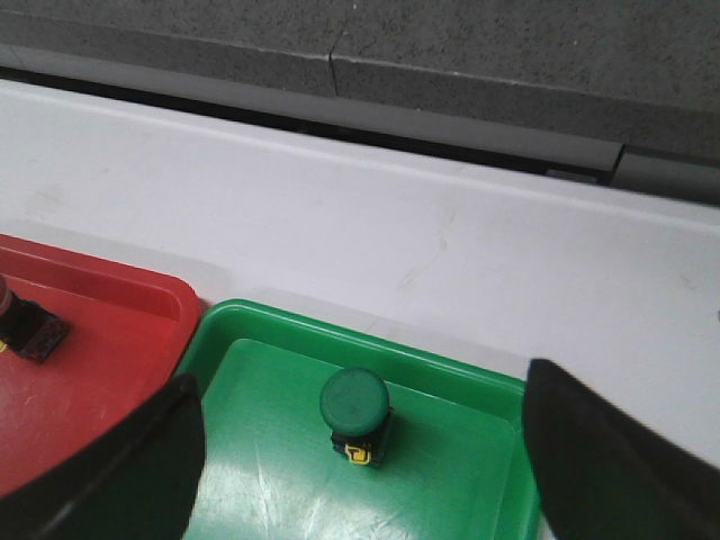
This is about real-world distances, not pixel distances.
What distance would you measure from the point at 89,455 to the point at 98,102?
57.1cm

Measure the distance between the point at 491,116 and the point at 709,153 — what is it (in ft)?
0.49

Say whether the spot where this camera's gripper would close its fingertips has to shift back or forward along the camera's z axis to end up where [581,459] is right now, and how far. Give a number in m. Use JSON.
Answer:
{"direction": "back", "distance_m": 0.028}

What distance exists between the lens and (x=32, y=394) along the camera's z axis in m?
0.41

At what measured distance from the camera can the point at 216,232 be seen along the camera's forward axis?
47.3 centimetres

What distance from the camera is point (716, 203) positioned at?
43.8cm

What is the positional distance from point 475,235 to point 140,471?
382 mm

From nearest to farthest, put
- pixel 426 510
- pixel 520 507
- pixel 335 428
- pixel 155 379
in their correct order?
pixel 335 428
pixel 520 507
pixel 426 510
pixel 155 379

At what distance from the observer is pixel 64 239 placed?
486 mm

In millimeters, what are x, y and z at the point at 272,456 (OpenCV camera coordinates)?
(-55, 131, 366)

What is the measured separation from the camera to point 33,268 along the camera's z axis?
1.464ft

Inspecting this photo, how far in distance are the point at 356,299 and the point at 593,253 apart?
0.18 metres

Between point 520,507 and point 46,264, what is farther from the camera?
point 46,264

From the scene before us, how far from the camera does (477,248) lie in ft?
1.43

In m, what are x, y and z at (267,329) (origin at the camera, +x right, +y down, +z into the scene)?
(-0.065, 0.052, 0.399)

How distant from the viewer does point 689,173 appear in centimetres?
42.5

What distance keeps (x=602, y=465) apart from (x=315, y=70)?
1.316 feet

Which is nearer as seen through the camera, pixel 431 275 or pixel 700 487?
pixel 700 487

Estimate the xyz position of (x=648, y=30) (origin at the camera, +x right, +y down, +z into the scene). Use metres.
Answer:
(0.208, -0.161, 0.399)

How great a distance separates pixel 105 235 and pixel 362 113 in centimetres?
24.8

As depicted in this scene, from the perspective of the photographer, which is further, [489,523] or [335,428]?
[489,523]

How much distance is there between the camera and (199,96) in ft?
1.75

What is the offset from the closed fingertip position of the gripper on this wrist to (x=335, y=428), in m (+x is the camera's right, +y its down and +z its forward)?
(-0.014, 0.059, 0.180)

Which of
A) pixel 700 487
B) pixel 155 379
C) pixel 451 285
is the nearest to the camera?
pixel 700 487

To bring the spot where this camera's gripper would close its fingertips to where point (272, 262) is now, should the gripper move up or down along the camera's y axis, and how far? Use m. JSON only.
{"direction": "up", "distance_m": 0.027}

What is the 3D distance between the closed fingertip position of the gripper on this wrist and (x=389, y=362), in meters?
0.26

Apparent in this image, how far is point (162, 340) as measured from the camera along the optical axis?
1.380ft
